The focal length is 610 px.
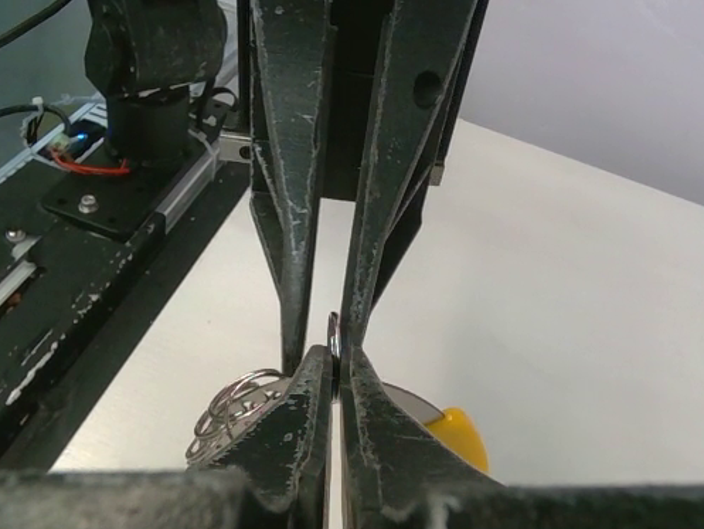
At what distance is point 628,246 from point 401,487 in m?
0.565

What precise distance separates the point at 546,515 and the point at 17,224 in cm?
46.1

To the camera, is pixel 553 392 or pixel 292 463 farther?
pixel 553 392

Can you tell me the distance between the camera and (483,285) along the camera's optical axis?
490 millimetres

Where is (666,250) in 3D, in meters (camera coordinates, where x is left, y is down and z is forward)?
(-0.299, -0.013, 0.582)

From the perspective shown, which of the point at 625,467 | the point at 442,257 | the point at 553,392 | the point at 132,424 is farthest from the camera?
the point at 442,257

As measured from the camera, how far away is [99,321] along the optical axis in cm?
39.8

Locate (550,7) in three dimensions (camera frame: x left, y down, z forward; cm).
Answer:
(-20.4, -26.4, 63.9)

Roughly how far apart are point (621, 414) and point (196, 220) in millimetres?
349

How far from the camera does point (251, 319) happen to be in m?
0.416

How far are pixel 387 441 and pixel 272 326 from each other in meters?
0.334

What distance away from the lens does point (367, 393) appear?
0.108 meters

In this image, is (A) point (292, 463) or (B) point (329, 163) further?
(B) point (329, 163)

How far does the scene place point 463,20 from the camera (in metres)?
0.156

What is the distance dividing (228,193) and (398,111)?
1.220 feet

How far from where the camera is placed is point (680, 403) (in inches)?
17.60

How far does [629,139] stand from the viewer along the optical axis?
700 mm

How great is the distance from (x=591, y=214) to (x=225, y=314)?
376 millimetres

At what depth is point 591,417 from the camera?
0.420 m

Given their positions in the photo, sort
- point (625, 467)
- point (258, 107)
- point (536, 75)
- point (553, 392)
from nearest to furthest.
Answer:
1. point (258, 107)
2. point (625, 467)
3. point (553, 392)
4. point (536, 75)

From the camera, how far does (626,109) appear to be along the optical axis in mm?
682

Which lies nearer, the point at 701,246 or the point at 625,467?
the point at 625,467

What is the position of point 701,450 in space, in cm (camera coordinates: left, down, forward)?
(-24.5, 13.0, 42.1)
